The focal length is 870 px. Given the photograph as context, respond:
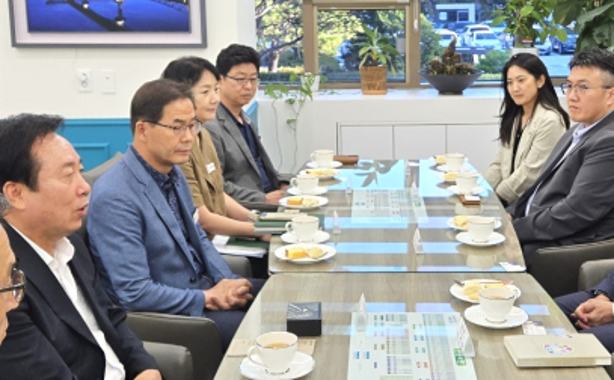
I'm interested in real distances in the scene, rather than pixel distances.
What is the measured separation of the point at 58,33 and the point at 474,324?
3884mm

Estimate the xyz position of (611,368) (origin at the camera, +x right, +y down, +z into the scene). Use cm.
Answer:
(93, 55, 258)

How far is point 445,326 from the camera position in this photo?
2357 millimetres

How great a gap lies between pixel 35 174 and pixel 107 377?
0.57 m

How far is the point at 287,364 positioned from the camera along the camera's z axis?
81.0 inches

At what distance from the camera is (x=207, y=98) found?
4.12 m

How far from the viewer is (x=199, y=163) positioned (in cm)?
387

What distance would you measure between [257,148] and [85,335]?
2.74 meters

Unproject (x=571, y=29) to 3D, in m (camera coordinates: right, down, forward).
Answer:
(1.98, -1.21, 6.43)

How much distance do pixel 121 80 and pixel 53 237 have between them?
128 inches

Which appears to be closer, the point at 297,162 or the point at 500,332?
the point at 500,332

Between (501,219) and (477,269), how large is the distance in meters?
0.69

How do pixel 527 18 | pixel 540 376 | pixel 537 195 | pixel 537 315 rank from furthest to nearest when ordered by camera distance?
pixel 527 18, pixel 537 195, pixel 537 315, pixel 540 376

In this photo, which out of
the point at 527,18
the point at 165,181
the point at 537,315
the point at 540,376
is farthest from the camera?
the point at 527,18

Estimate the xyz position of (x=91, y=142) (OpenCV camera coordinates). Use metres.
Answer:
(-1.33, -0.29, 5.54)

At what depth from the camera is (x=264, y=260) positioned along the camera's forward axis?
3.91 metres

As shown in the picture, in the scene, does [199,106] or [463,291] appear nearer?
[463,291]

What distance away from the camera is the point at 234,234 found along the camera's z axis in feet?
12.9

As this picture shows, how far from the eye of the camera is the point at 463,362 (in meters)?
2.11

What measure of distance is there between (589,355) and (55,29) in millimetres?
4246

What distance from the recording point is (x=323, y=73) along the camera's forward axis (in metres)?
7.17

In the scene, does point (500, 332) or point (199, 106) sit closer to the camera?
point (500, 332)

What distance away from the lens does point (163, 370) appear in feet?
8.64
